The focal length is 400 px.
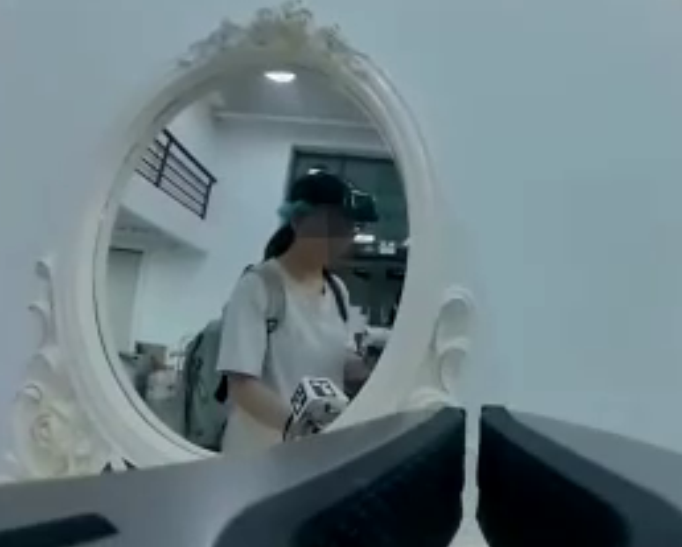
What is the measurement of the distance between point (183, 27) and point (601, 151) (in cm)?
78.3

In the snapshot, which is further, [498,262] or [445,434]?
[498,262]

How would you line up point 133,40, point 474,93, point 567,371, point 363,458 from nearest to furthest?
point 363,458
point 567,371
point 474,93
point 133,40

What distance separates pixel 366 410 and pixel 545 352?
249 mm

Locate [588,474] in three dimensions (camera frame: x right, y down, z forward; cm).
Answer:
(4.2, 3.9, 6.2)

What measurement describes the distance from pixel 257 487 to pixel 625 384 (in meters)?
0.601

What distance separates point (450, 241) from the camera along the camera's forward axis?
0.519 meters

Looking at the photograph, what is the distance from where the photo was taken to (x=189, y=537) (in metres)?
0.059

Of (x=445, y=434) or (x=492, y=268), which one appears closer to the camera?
(x=445, y=434)

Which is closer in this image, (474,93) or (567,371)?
(567,371)

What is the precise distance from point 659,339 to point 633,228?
0.189 metres

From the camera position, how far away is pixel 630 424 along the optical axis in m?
0.473

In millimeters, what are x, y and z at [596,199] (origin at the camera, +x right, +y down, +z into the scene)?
(393, -111, 530)

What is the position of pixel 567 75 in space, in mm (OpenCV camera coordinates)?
(383, -354, 572)

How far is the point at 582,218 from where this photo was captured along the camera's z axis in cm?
52.5

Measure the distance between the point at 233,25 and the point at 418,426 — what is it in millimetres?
686

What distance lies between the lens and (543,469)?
0.072 m

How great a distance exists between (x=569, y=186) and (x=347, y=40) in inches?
16.54

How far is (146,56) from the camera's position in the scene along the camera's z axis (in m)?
0.670

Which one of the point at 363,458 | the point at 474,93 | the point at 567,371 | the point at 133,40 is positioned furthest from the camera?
the point at 133,40

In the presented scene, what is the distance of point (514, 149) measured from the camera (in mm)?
545

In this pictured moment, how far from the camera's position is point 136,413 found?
54.4 centimetres

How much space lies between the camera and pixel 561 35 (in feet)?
1.937
